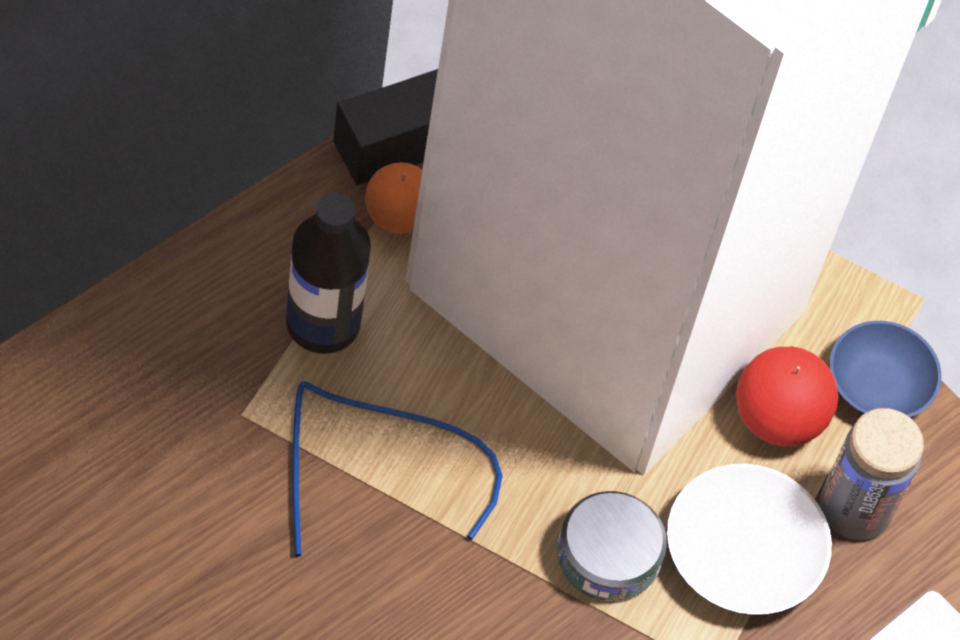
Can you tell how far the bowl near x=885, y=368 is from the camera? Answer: 2.41 meters
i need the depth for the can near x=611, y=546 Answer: 2.27 meters
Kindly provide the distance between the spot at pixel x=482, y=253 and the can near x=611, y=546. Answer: 0.25 meters
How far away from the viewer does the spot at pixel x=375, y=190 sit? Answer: 2.40 meters
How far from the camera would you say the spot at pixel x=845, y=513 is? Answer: 2.30 meters
